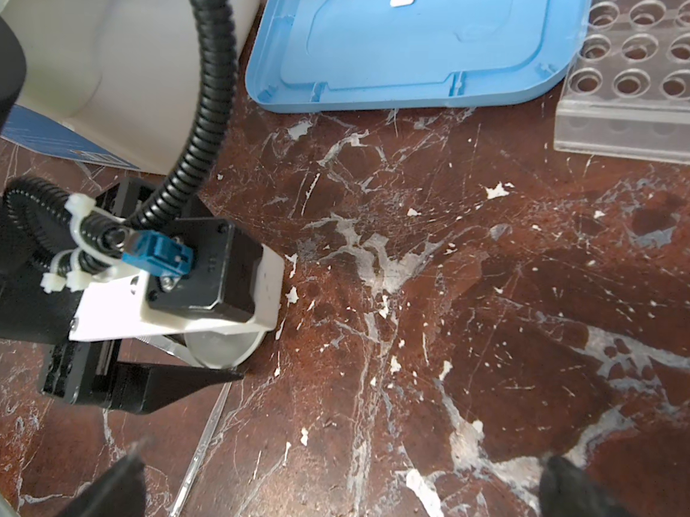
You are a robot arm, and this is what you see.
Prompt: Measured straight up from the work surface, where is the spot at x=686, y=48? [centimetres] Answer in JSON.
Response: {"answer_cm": 2.9}

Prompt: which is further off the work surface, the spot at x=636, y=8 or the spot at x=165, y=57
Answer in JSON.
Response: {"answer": "spot at x=165, y=57"}

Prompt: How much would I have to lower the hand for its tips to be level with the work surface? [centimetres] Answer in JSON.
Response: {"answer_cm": 13.4}

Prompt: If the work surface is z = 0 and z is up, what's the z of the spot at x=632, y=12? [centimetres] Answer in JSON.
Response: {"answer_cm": 3.1}

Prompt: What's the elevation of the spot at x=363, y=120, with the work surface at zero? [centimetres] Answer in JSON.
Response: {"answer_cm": 0.0}

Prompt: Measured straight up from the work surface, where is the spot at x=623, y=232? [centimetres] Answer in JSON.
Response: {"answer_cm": 0.0}

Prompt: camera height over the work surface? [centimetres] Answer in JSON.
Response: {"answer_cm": 23.0}

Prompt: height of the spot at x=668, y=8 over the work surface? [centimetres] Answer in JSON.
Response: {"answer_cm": 2.8}

